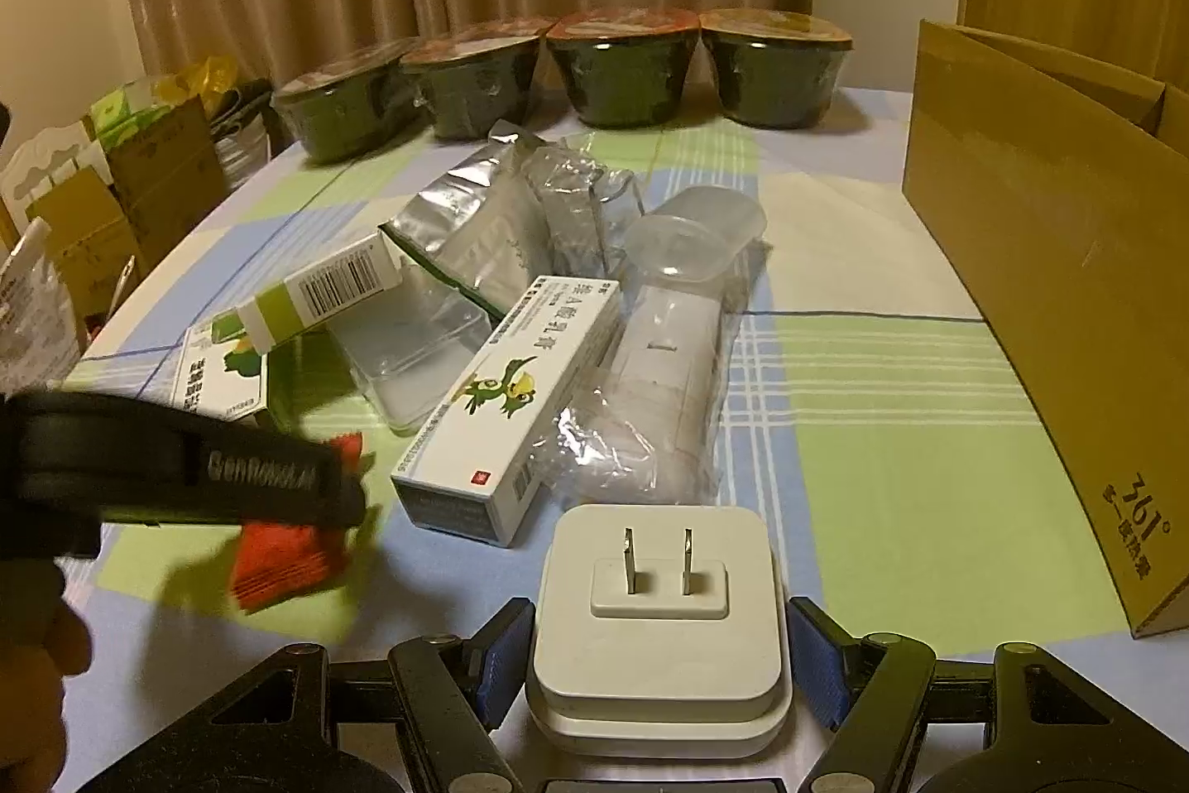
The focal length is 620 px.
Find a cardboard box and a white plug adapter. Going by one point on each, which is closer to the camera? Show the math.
Cardboard box: at (1100, 320), depth ≈ 17.3 cm
White plug adapter: at (658, 618), depth ≈ 12.4 cm
Comparison: 12.4 < 17.3
Answer: white plug adapter
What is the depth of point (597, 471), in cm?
19.5
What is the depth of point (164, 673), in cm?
15.8
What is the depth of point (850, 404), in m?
0.236
